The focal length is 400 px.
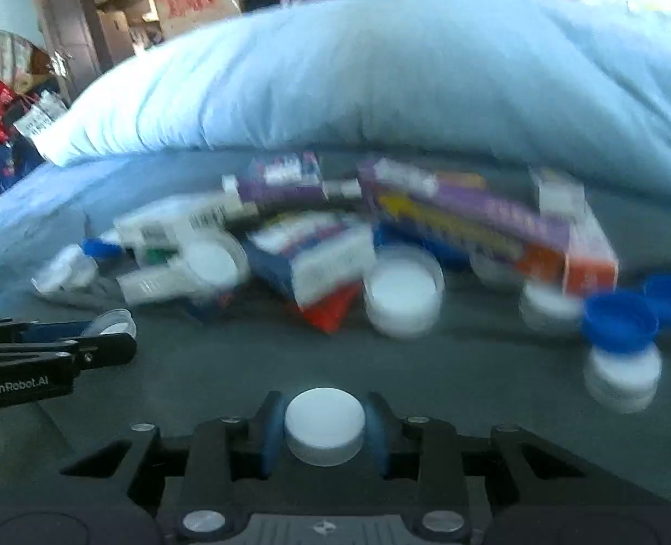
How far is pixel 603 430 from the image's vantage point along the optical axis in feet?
0.44

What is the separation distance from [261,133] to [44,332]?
400 millimetres

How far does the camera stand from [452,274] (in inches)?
9.14

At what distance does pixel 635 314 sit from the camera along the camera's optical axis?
0.519 feet

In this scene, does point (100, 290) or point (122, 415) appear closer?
point (122, 415)

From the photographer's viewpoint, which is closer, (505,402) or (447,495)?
(447,495)

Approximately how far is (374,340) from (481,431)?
74 millimetres

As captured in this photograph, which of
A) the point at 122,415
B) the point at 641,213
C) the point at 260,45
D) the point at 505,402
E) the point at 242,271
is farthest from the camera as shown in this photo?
the point at 260,45

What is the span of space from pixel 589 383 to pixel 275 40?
55.1 cm

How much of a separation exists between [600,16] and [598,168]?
8.51 inches

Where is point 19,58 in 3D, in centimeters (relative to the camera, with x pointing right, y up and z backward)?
(-194.5, 139.8, -169.6)

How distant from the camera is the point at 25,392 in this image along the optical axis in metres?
0.14

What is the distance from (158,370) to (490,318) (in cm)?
18.4

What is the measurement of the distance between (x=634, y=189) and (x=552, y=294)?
205 millimetres

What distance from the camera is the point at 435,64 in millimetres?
370

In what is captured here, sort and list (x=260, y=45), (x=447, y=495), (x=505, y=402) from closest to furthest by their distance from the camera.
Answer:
1. (x=447, y=495)
2. (x=505, y=402)
3. (x=260, y=45)

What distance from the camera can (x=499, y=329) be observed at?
19.2cm

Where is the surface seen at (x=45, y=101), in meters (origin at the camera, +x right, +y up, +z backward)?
(-1.599, 0.995, -1.691)

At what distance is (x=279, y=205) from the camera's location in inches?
10.85

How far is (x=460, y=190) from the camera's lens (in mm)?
209

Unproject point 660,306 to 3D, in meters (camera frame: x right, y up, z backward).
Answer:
(0.175, -0.014, -0.167)

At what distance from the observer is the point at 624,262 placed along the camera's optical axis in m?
0.21

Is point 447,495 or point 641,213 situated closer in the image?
point 447,495
